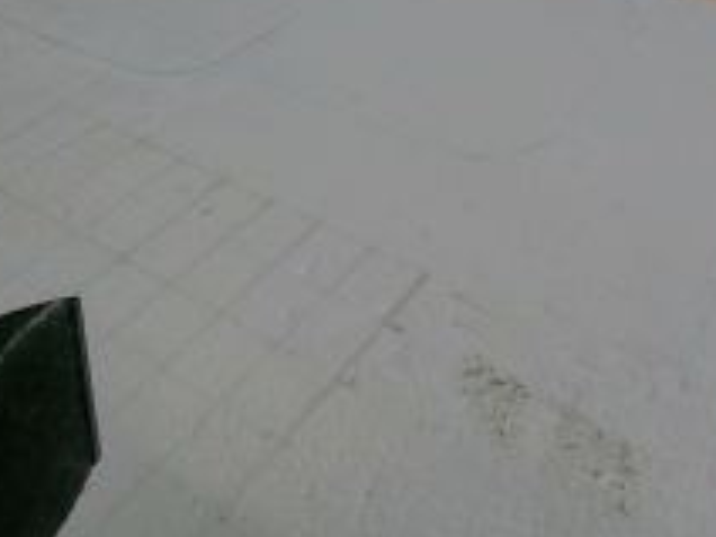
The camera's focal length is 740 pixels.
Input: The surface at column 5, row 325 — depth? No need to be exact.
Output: 8 cm
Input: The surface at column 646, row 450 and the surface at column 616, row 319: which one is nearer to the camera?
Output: The surface at column 646, row 450
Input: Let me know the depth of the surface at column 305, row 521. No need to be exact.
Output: 16 cm
